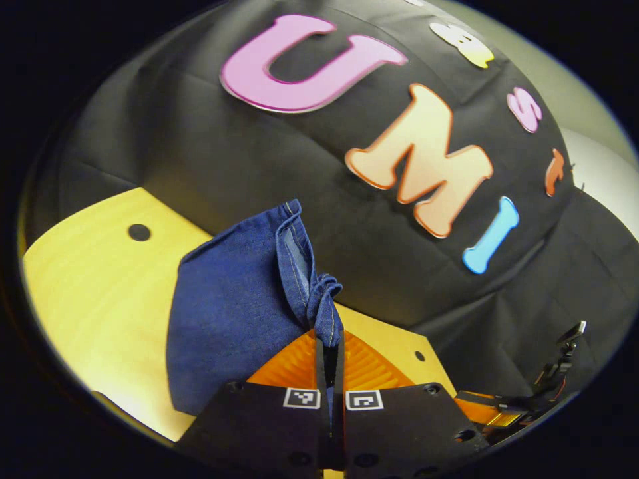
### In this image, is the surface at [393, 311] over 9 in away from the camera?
Yes.

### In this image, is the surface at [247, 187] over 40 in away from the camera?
No.

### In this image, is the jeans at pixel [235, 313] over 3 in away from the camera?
Yes.

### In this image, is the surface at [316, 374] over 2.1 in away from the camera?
Yes.

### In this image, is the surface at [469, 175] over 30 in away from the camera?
No.

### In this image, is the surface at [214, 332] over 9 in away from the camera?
No.

